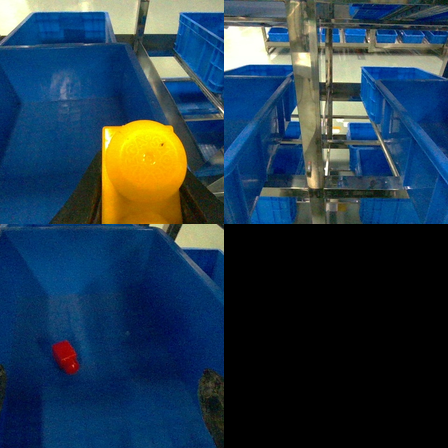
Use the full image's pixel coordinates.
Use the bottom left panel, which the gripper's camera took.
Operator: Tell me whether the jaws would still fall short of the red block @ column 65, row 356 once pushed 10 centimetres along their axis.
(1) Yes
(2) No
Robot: 1
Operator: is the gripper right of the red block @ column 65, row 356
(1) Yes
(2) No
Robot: 1
